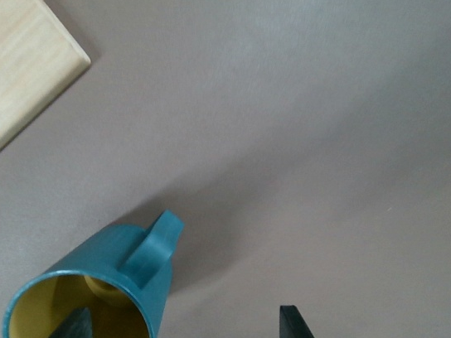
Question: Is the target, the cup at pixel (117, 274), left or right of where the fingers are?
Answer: Left, no doubt.

